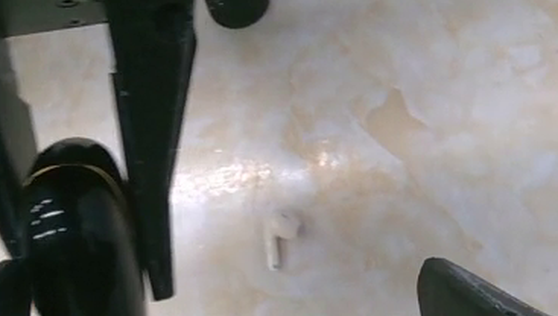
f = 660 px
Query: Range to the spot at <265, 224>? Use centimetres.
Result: Approx. 35.2 centimetres.
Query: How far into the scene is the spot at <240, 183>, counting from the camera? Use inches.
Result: Approx. 14.4 inches.
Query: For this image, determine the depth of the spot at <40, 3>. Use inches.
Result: Approx. 6.3 inches.
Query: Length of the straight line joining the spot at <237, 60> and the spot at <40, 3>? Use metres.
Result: Approx. 0.239 metres.
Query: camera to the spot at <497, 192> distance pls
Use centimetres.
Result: Approx. 34.0 centimetres.
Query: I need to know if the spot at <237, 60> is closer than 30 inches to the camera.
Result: Yes.
